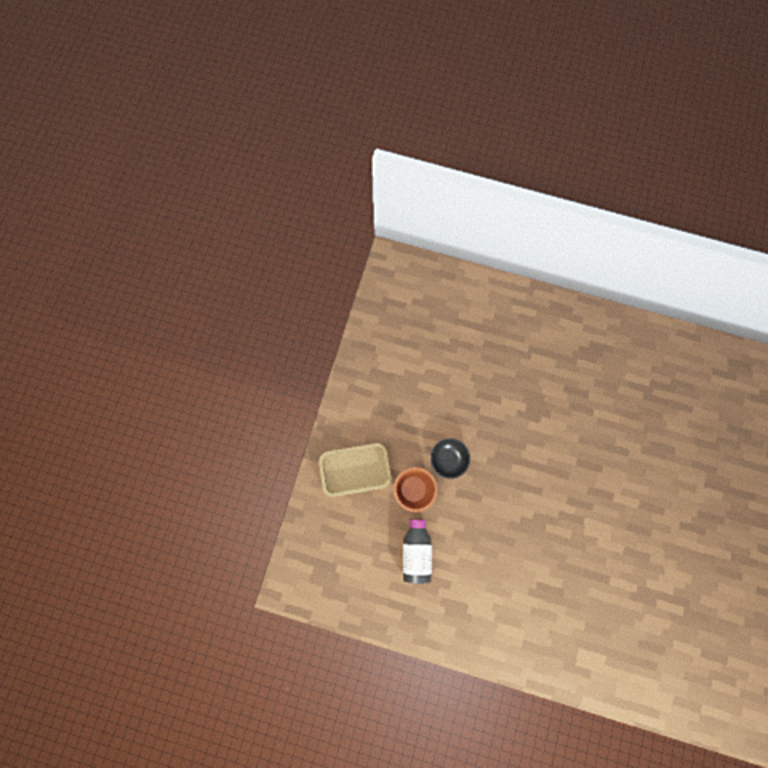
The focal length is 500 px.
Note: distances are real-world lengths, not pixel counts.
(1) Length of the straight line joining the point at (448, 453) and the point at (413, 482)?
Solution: 87 mm
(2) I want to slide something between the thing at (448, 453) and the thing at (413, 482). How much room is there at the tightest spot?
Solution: 15 mm
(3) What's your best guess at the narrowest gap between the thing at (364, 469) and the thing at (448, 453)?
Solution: 77 mm
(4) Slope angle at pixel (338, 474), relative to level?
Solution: 0 degrees
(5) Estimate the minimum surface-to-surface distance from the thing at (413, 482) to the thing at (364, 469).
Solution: 11 mm
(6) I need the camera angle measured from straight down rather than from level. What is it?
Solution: 12 degrees
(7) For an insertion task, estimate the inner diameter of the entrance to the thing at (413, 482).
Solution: 70 mm
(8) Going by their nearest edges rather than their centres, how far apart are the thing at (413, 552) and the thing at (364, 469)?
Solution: 72 mm
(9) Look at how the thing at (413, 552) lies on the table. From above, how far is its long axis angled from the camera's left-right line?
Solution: 89 degrees
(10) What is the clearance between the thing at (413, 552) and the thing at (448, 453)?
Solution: 83 mm
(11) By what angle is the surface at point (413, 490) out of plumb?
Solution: 89 degrees
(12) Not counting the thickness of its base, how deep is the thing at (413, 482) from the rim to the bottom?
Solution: 53 mm
